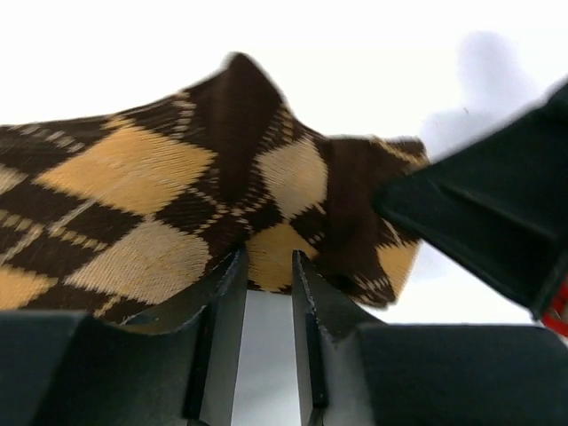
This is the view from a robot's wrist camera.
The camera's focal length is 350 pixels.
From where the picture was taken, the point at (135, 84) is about 13.5 cm away.
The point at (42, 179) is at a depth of 11.8 cm.
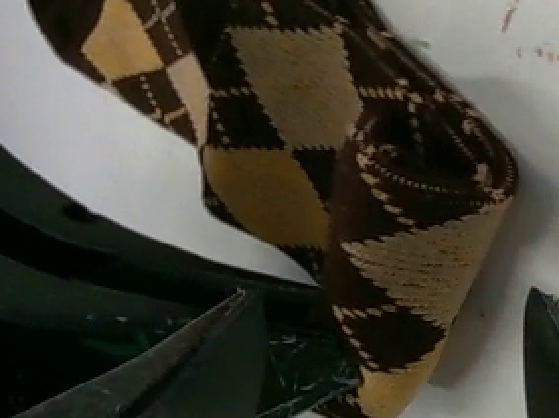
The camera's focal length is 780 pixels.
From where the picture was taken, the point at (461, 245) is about 15.0 cm away.
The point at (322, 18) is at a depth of 18.5 cm.
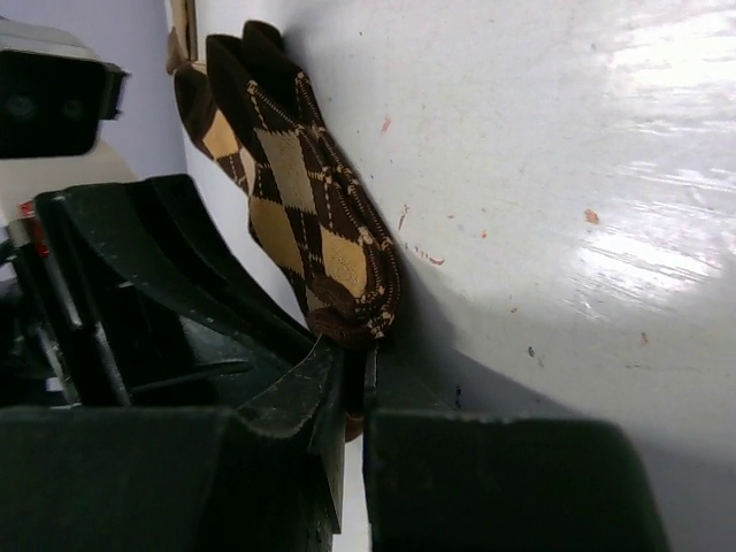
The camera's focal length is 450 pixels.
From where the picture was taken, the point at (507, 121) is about 8.9 cm away.
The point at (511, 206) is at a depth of 9.2 cm.
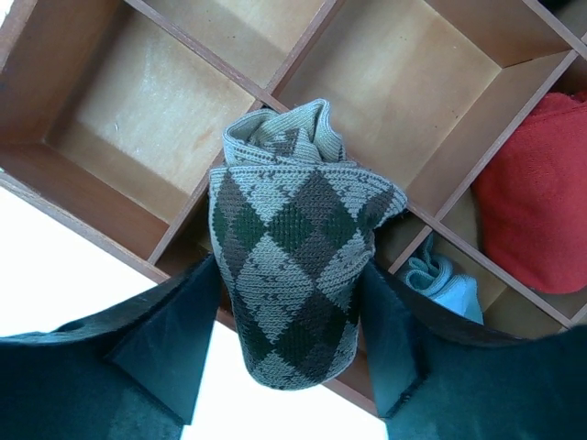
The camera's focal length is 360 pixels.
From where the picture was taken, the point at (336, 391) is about 16.5 cm away.
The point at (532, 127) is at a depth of 13.9 cm.
